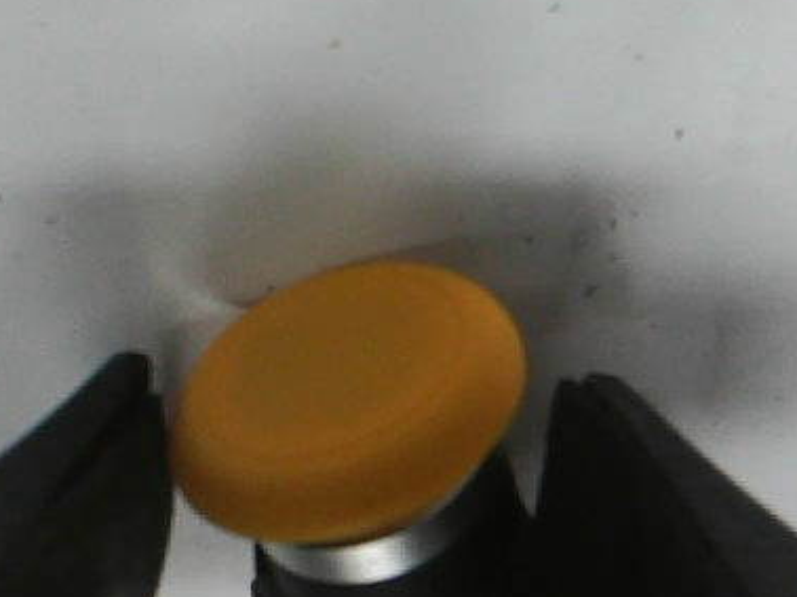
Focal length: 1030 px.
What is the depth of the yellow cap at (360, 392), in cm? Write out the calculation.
Physical span ≈ 3.7 cm
Edge pixels: (206, 516), (488, 291)
Span in the image = √((488 - 206)² + (516 - 291)²) = 361 px
Depth = focal length · physical span / span in the image = 1030 · 3.7 / 361 = 10.6 cm
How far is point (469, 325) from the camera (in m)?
0.108
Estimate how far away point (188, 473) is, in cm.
10.5
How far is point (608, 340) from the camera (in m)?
0.135
